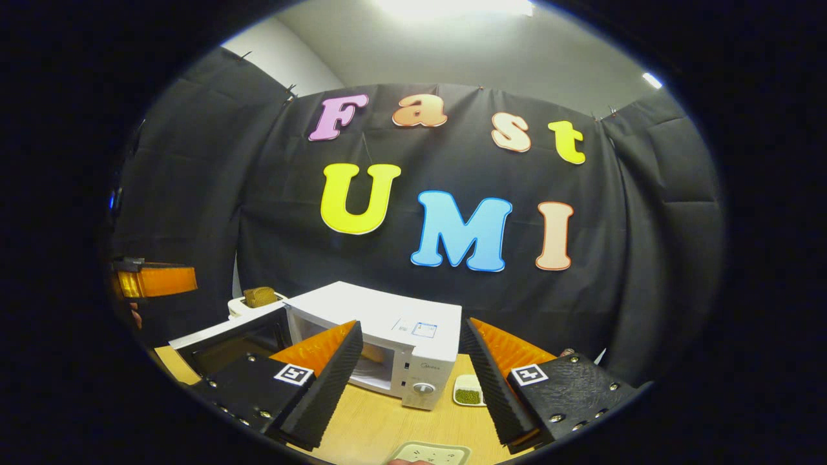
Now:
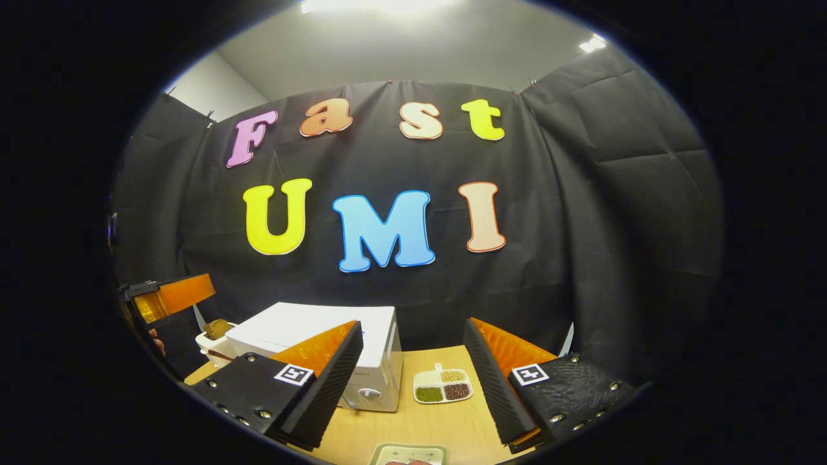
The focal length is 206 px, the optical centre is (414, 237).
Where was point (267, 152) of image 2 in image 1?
[354, 133]
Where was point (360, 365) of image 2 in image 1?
[433, 358]
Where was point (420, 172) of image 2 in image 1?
[506, 181]
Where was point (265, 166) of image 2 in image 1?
[352, 146]
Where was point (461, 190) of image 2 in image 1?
[540, 206]
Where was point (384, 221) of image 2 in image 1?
[465, 222]
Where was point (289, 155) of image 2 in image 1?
[378, 140]
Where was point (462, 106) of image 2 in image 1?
[549, 124]
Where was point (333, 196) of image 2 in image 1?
[419, 188]
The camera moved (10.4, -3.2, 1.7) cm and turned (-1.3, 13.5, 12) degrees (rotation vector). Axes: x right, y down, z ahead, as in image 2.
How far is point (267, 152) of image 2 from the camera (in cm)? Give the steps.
Match in image 1: (354, 133)
Lens distortion: too large to triangulate
Depth ≈ 64.9 cm
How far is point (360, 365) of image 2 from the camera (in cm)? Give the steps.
Match in image 1: (433, 358)
Lens distortion: too large to triangulate
Depth ≈ 28.3 cm
